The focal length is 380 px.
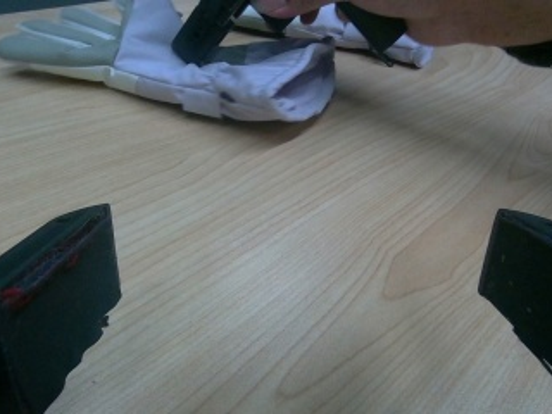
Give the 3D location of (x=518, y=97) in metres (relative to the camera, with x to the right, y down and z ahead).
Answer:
(0.200, -0.091, 0.313)

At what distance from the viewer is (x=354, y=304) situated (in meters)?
0.149

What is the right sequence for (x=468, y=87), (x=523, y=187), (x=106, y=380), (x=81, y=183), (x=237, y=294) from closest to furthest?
(x=106, y=380), (x=237, y=294), (x=81, y=183), (x=523, y=187), (x=468, y=87)

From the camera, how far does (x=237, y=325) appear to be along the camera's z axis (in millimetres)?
138

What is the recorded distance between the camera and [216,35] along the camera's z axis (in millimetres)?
252

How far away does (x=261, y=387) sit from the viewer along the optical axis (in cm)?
12.2

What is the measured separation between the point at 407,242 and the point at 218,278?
0.297ft

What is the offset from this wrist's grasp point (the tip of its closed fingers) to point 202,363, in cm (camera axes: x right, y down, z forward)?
(-3.1, 4.5, 1.2)

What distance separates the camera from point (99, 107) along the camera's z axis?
252 mm

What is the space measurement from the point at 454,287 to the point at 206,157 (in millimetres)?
144

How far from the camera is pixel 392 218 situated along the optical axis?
0.624 feet

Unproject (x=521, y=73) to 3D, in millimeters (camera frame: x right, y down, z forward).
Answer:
(230, -125, 355)

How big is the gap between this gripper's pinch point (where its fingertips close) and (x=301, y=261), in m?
0.053

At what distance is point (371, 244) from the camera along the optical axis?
0.176 meters

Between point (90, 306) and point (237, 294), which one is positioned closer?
point (90, 306)

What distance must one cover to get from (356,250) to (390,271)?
17 millimetres

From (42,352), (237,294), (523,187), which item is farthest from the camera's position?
(523,187)

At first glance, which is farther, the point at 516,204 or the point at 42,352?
the point at 516,204

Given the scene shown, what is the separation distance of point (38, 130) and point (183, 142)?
9.1 centimetres

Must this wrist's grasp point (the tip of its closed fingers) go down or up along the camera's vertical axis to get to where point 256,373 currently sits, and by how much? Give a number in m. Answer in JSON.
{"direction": "down", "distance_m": 0.048}

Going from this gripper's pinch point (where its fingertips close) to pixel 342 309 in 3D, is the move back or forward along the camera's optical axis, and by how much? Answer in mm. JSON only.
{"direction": "forward", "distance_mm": 34}

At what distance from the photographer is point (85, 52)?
26.0cm

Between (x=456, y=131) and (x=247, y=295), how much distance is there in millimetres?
198

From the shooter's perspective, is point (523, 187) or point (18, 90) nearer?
point (523, 187)

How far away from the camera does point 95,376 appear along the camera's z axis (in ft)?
0.390

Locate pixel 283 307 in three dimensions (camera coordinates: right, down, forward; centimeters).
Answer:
(0.3, 3.9, 14.5)

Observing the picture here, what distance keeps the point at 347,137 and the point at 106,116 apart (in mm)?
160
